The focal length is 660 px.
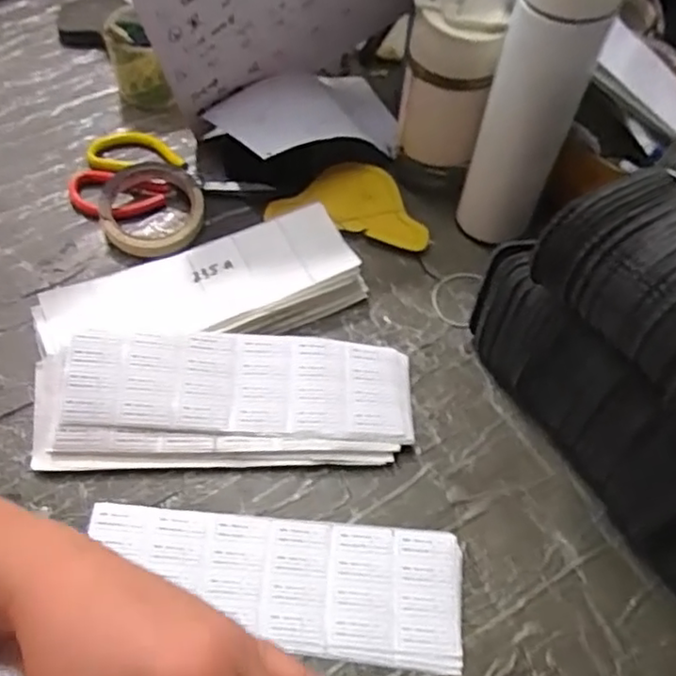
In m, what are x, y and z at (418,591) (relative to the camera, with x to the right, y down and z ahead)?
(0.053, 0.169, 0.427)

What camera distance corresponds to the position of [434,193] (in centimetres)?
67.3

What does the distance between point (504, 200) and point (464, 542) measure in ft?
0.998

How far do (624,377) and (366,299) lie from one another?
0.727 ft

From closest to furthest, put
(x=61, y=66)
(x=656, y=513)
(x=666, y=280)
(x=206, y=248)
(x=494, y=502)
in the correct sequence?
1. (x=666, y=280)
2. (x=656, y=513)
3. (x=494, y=502)
4. (x=206, y=248)
5. (x=61, y=66)

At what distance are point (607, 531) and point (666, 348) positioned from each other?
0.152m

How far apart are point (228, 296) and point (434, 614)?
28.8 cm

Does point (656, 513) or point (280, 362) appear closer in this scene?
point (656, 513)

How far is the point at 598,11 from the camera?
45.6cm

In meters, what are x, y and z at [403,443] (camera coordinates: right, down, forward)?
(0.048, 0.079, 0.485)

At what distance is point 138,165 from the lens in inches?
24.94

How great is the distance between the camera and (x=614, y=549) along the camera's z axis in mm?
455

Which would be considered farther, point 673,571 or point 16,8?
point 16,8

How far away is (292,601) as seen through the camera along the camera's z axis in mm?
418

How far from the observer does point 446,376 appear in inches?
21.08

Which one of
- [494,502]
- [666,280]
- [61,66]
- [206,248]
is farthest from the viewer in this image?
[61,66]

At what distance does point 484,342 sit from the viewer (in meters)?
0.531

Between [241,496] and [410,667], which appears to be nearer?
[410,667]

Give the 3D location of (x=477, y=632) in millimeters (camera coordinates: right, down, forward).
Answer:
(91, 191, 416)

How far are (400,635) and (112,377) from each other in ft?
0.900

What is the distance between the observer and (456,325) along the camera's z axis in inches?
22.15

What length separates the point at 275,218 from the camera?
0.589 metres

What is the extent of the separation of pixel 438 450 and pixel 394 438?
3.7 centimetres
